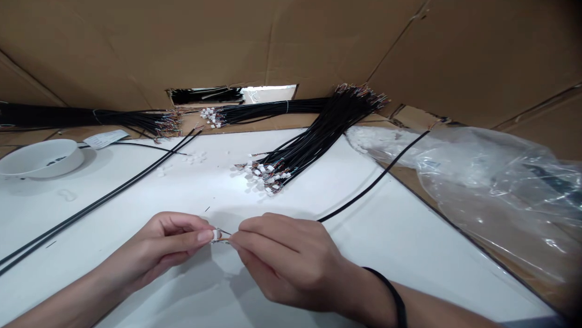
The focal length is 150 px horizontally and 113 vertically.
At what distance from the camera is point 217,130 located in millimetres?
362

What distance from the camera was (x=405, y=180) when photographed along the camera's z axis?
0.366m

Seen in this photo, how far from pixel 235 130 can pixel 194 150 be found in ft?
0.460

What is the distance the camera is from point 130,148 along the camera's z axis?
25.2cm

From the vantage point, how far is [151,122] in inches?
11.26

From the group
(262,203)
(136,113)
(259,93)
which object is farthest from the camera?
(259,93)

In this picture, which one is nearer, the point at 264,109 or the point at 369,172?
the point at 369,172

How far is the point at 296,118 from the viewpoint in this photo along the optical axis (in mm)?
478

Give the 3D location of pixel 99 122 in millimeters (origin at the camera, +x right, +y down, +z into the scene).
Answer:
(-518, -152, 266)

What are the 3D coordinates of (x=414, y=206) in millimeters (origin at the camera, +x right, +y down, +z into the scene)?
(195, 94, 325)

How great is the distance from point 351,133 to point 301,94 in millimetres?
248

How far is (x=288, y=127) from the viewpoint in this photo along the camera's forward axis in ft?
1.426

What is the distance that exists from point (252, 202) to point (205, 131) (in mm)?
282

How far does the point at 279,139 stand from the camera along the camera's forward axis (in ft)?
1.282

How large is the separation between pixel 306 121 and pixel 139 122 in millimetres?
467

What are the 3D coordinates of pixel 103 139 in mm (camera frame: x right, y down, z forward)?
(-448, -80, 240)

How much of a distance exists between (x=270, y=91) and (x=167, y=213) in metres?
0.689

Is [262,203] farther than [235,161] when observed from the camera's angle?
No

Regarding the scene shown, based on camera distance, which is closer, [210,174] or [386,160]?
[210,174]

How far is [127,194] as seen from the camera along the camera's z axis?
0.188 m

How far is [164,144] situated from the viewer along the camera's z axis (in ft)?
0.934

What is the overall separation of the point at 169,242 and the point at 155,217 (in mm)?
49

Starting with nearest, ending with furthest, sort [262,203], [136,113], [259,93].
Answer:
1. [262,203]
2. [136,113]
3. [259,93]
